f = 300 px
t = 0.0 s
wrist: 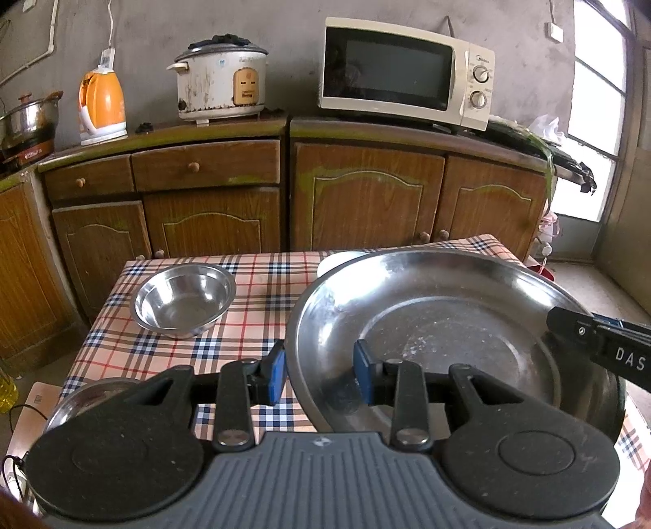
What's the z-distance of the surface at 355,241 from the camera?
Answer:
approximately 78.9 centimetres
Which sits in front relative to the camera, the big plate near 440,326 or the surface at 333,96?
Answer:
the big plate near 440,326
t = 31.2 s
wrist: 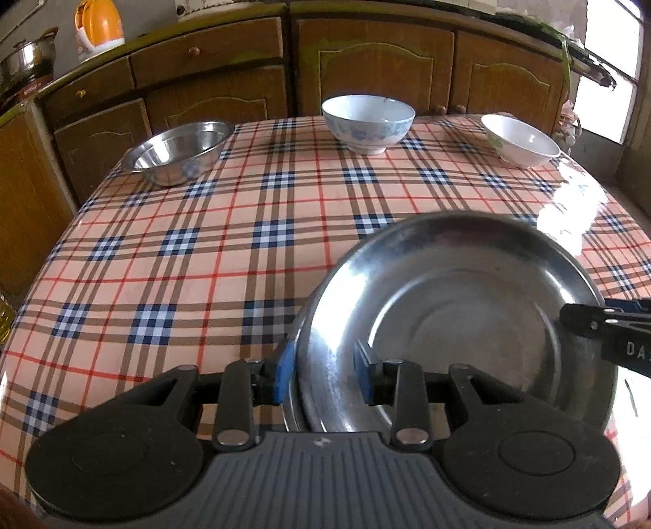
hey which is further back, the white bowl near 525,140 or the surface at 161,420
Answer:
the white bowl near 525,140
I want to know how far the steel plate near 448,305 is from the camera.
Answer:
approximately 19.7 centimetres
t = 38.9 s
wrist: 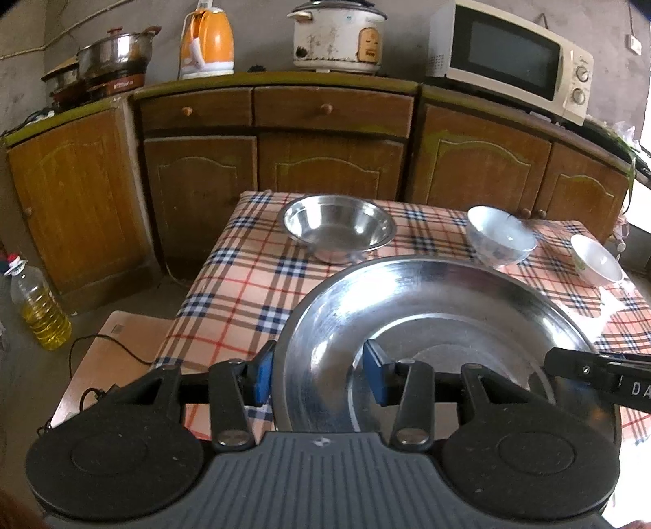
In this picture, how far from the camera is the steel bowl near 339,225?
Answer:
approximately 48.7 centimetres
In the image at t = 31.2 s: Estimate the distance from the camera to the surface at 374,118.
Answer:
approximately 42.4 centimetres
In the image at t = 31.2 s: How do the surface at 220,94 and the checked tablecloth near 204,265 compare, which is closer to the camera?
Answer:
the checked tablecloth near 204,265
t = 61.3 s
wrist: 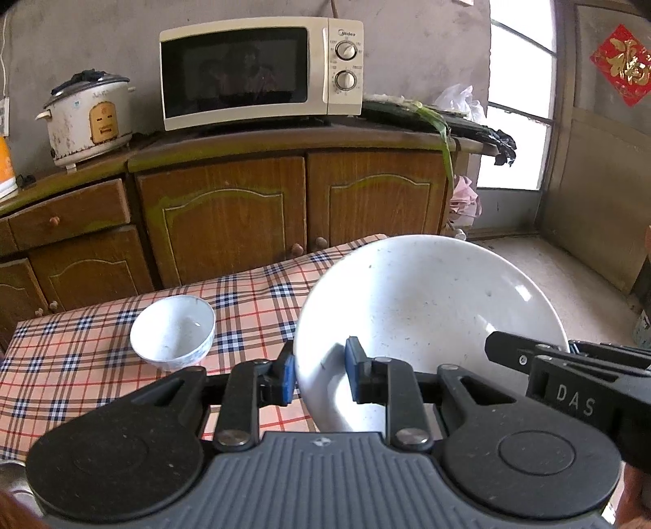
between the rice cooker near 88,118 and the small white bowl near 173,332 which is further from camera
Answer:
the rice cooker
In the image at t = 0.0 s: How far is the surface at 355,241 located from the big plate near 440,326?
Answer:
approximately 60.7 centimetres
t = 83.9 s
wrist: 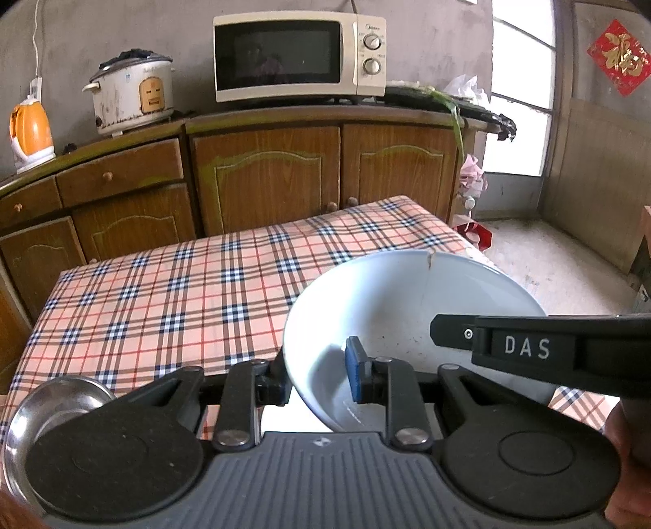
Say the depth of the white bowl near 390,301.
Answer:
approximately 17.3 centimetres
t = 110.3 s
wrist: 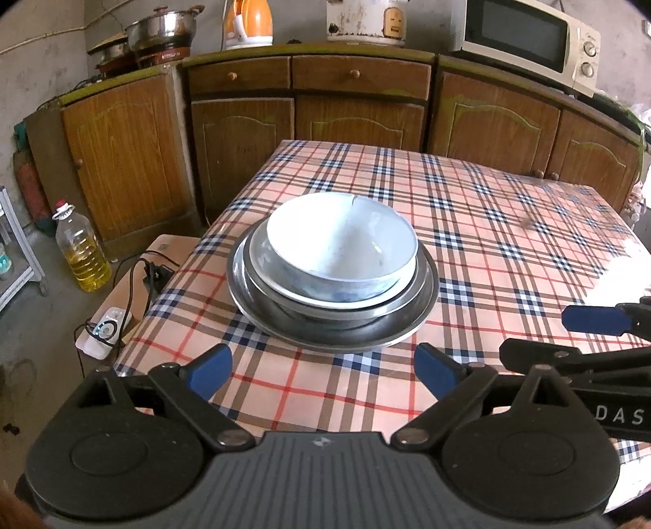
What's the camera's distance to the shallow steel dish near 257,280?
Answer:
approximately 23.4 centimetres
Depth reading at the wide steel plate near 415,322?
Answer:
approximately 24.6 centimetres
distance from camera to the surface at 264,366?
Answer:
approximately 23.4 centimetres
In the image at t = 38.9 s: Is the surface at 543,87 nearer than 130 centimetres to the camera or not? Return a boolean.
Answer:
true
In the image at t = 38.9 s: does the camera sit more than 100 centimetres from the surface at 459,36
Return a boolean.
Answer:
false
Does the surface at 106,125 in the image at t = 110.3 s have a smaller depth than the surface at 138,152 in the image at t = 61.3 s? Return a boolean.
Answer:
false
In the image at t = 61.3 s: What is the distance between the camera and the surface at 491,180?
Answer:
approximately 160.2 centimetres
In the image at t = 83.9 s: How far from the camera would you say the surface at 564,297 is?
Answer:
approximately 117.7 centimetres
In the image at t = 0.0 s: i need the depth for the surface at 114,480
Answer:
approximately 3.9 centimetres
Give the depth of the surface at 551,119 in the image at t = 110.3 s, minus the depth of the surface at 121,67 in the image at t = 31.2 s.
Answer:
9.1 centimetres
